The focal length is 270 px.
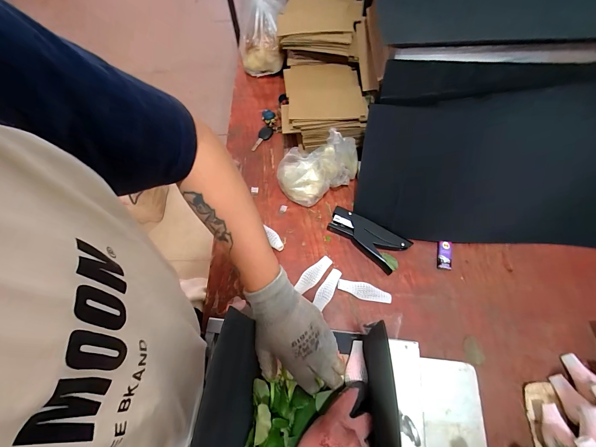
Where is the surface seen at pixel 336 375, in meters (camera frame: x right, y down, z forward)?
(0.053, 0.210, 0.380)

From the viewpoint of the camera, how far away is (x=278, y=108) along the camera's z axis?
67.8 centimetres

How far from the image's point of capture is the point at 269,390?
0.385m

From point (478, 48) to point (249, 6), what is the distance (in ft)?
1.806

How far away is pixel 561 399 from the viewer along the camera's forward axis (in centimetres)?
40.1

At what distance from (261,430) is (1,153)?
0.364m

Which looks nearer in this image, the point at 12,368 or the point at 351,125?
the point at 12,368

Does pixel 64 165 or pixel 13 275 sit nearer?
pixel 13 275

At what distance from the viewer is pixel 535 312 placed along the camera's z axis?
468 millimetres

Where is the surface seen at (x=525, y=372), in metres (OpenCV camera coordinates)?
(0.354, 0.232, 0.426)

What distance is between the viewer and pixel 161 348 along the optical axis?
9.22 inches

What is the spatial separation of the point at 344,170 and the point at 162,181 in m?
0.314

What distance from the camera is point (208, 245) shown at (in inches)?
55.22

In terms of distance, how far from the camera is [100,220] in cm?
20.3

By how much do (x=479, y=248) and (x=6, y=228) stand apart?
614mm

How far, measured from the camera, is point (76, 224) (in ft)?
0.597

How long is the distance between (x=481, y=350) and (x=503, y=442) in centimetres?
12.1

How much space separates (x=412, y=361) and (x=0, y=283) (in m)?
0.467

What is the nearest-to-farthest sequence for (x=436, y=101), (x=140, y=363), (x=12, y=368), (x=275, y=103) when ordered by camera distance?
(x=12, y=368) < (x=140, y=363) < (x=436, y=101) < (x=275, y=103)

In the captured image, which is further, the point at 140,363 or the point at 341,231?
the point at 341,231

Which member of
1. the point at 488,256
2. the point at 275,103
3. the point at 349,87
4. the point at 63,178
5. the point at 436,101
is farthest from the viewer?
the point at 275,103

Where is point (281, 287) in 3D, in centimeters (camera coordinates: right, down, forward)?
(-2.1, 8.0, 34.4)

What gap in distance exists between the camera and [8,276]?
0.134 m
